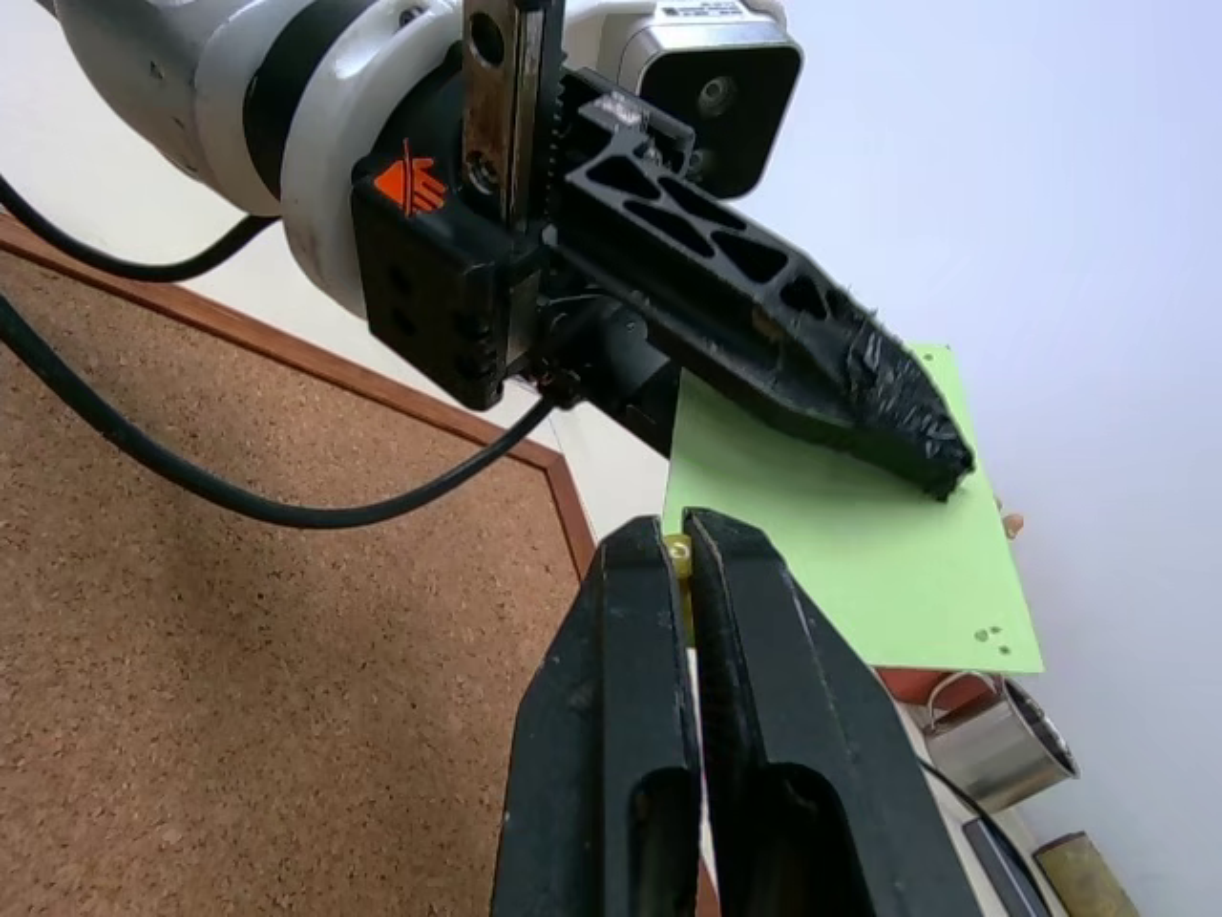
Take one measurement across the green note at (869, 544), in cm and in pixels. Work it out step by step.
True span ≈ 5.7 cm
Edge pixels: (669, 488), (1020, 586)
Span in pixels = √((1020 - 669)² + (586 - 488)²) = 364 px
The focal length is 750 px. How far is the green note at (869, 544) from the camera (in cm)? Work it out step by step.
Depth = focal length × true span / span in pixels = 750 × 5.7 / 364 = 11.7 cm
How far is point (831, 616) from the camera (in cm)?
10.9
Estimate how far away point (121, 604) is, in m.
0.18
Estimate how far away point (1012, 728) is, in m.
0.48
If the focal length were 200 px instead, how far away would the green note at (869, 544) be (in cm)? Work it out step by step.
Depth = focal length × true span / span in pixels = 200 × 5.7 / 364 = 3.1 cm
